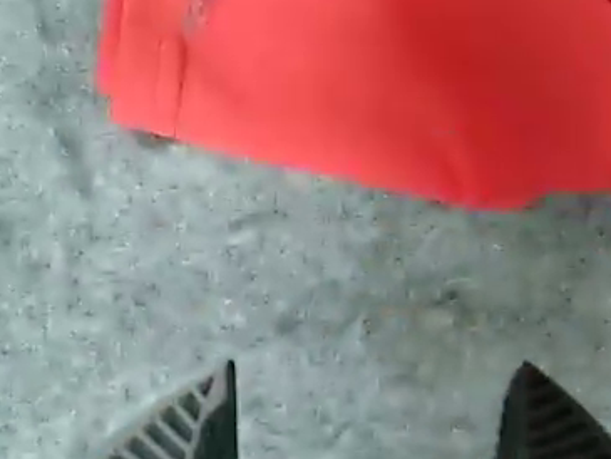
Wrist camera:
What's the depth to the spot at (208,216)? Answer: 22.6 centimetres
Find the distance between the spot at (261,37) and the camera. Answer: 20.8 centimetres
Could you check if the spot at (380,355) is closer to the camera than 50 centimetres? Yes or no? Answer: yes
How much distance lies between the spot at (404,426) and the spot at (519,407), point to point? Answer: 13.5 centimetres
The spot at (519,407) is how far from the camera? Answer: 11.2 centimetres
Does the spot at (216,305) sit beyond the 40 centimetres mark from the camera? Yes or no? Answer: no
